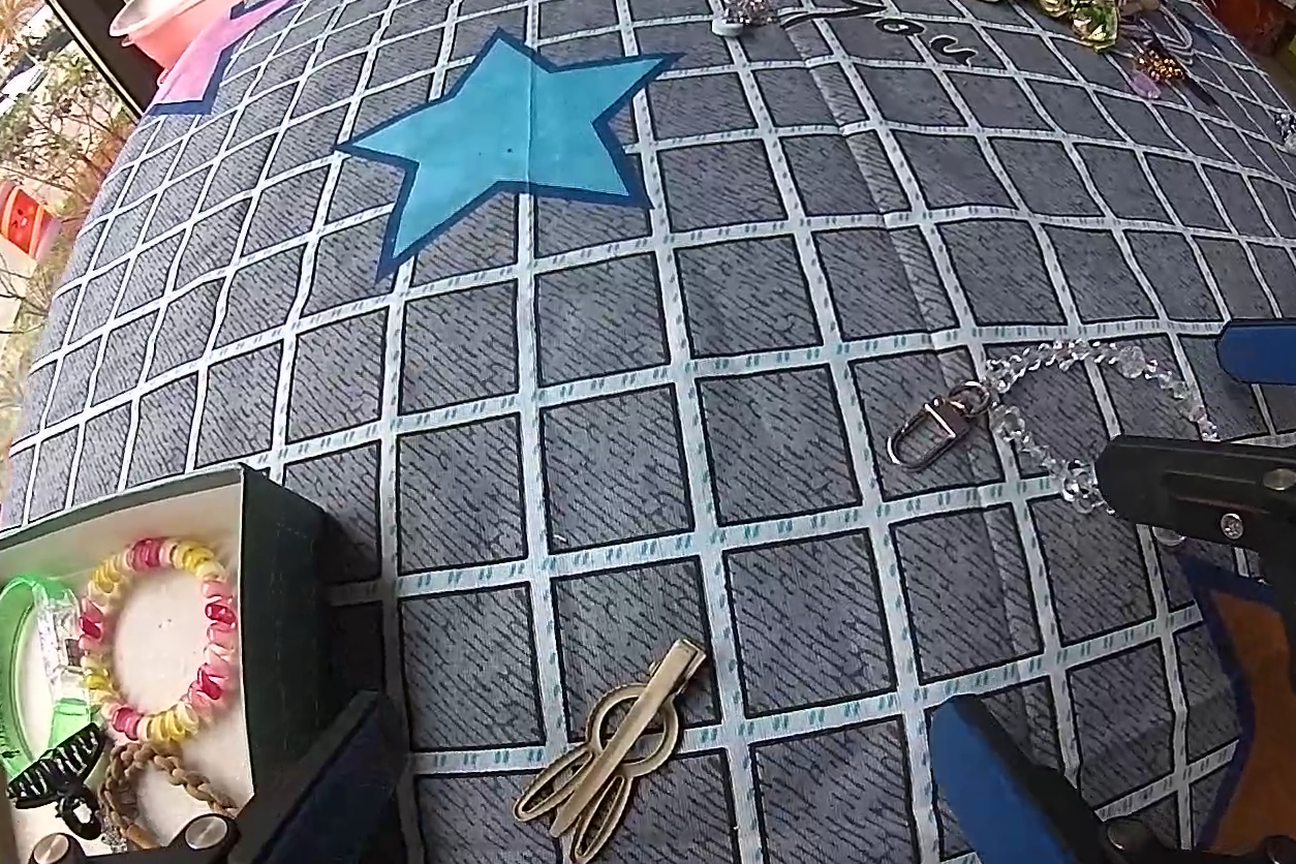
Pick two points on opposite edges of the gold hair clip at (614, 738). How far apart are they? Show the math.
Actual size ≈ 1.8 cm
Endpoints: (589, 718), (654, 770)
Size in pixels = √((654 − 589)² + (770 − 718)²) = 83 px
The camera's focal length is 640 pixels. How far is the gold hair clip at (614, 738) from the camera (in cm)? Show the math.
Distance from the camera = focal length × actual size / size in pixels = 640 × 1.8 / 83 = 13.9 cm
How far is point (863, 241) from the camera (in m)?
0.16
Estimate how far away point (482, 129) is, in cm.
18.9
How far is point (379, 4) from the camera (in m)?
0.23
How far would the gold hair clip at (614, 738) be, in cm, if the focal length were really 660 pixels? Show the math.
Distance from the camera = focal length × actual size / size in pixels = 660 × 1.8 / 83 = 14.3 cm
